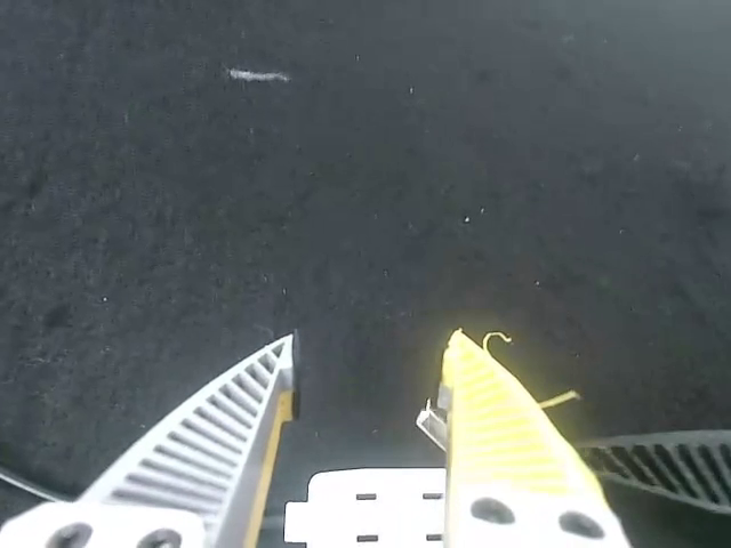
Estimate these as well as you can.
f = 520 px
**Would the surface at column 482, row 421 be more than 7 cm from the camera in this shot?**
yes

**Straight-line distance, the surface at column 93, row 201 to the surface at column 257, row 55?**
Looks like 12.3 cm.

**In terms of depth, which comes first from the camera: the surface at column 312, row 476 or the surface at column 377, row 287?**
It's the surface at column 312, row 476.

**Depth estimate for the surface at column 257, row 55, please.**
It's about 28.7 cm away.

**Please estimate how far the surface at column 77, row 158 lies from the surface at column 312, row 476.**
About 17.2 cm apart.

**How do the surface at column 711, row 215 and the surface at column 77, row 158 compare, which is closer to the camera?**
The surface at column 77, row 158 is the nearer one.

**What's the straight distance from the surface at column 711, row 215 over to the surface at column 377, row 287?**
Estimated: 19.5 cm.

